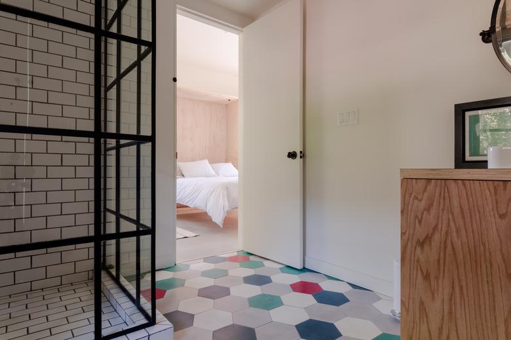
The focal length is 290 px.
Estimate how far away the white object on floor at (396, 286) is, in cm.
155.2
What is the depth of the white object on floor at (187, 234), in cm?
354.3
